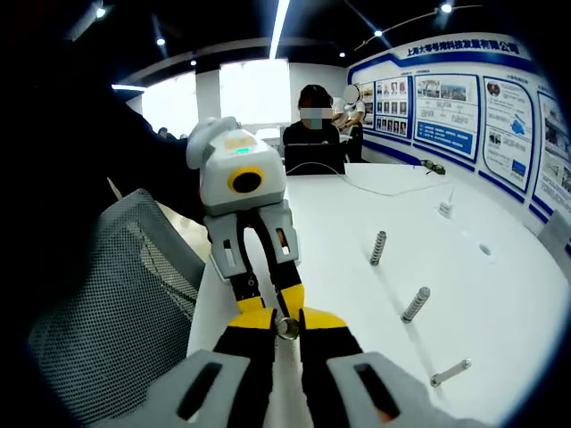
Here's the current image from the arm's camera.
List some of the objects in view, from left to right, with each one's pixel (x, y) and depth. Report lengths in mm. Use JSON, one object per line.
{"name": "white plastic device", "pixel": [224, 152], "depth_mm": 126}
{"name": "black laptop", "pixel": [300, 159], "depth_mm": 645}
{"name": "blue white poster", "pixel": [367, 90], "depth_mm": 3030}
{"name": "metal spring", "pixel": [381, 238], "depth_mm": 246}
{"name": "blue white poster", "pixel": [392, 107], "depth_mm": 2460}
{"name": "metal spring", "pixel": [423, 294], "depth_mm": 152}
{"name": "sunglasses", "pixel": [439, 169], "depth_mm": 741}

